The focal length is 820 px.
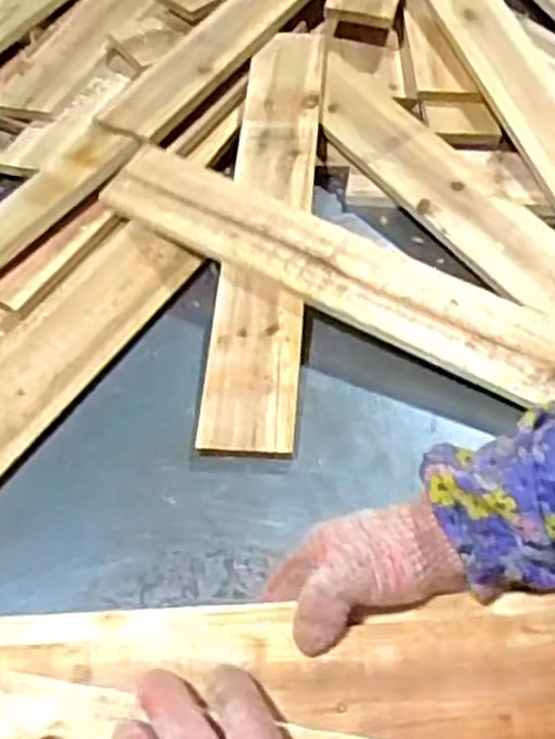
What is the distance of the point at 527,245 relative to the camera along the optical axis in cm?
74.2

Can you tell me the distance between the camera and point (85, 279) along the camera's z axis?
749 mm

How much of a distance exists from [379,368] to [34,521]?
0.314 m

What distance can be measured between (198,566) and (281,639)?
0.154 metres

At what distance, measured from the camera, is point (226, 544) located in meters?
0.629

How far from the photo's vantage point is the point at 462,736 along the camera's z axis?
46.2cm

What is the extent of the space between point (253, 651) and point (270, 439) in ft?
0.705

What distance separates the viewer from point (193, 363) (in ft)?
2.473

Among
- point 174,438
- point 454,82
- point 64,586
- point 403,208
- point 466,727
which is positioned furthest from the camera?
point 454,82

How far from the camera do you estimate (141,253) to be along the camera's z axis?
2.538ft

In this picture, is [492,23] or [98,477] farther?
[492,23]

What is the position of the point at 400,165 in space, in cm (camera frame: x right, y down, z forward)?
(12.3, -20.5, 80.2)

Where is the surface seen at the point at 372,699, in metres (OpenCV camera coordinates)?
(0.053, 0.183, 0.467)

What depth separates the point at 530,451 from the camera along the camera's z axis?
1.511 feet

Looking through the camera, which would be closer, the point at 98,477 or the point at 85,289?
the point at 98,477

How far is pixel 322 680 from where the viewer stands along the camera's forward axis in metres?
0.469

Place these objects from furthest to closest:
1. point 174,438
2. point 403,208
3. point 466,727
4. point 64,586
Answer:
point 403,208
point 174,438
point 64,586
point 466,727

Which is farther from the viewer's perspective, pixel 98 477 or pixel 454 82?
pixel 454 82

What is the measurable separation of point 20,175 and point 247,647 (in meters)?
0.621

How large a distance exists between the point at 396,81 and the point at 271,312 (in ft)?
1.212

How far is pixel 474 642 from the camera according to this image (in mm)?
473

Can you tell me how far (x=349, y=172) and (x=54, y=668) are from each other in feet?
1.848

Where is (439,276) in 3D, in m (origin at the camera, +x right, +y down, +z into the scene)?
(0.143, -0.083, 0.710)
